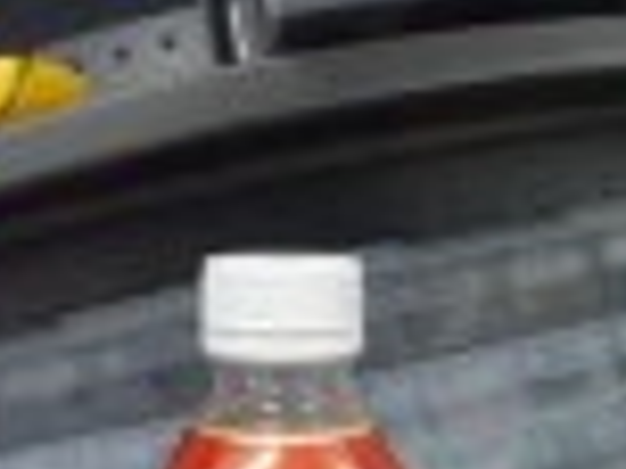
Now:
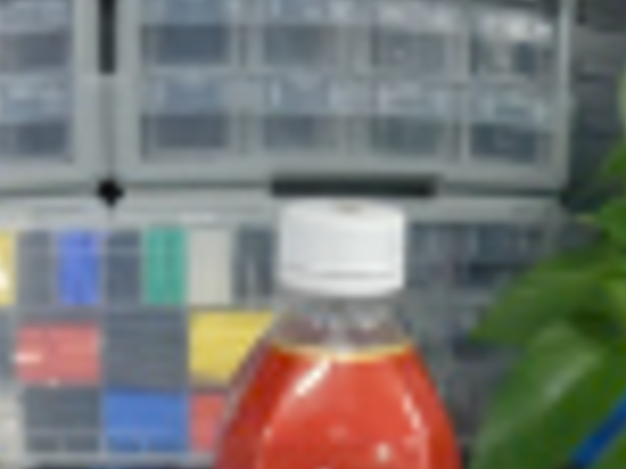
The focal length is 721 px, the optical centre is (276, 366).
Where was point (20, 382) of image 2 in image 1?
out of view
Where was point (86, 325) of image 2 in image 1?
out of view
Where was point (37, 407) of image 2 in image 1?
out of view
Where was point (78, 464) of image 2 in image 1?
out of view
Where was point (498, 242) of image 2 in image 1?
out of view
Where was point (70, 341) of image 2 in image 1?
out of view
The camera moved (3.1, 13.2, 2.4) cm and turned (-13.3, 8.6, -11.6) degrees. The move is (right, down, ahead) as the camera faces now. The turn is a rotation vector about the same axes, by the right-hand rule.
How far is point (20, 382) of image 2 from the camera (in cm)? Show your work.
In image 1: out of view, so can't triangulate
Estimated depth ≈ 37.2 cm
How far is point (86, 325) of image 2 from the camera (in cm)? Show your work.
In image 1: out of view, so can't triangulate
Estimated depth ≈ 37.3 cm
